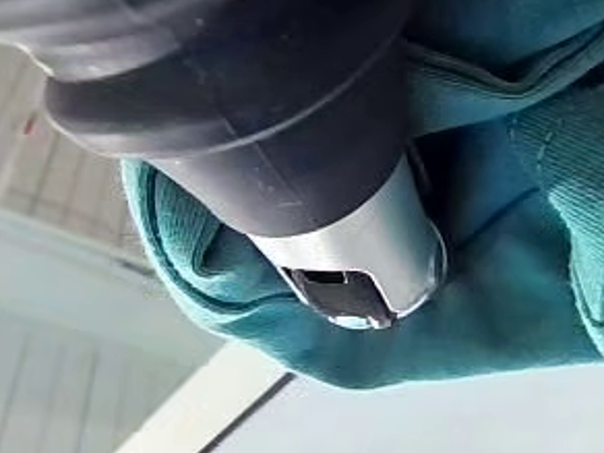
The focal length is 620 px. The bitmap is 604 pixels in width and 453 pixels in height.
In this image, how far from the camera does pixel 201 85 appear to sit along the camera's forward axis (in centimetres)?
5.7

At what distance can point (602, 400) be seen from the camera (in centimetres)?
55.3

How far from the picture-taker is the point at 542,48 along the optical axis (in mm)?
79

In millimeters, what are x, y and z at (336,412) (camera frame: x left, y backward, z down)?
(-31, -561, 159)

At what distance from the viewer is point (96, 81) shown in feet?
0.210

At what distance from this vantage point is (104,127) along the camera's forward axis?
0.221 feet

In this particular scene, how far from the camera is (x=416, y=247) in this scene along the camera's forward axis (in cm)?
8.8

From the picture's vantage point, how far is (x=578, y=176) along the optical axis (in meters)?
0.084

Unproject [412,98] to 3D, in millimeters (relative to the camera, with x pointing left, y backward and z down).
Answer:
(-14, -79, -17)

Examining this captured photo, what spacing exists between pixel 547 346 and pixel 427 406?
46.8cm

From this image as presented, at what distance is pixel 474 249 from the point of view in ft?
0.350

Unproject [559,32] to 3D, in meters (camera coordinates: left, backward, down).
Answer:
(-0.034, -0.077, -0.026)

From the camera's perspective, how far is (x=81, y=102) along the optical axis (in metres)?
0.066
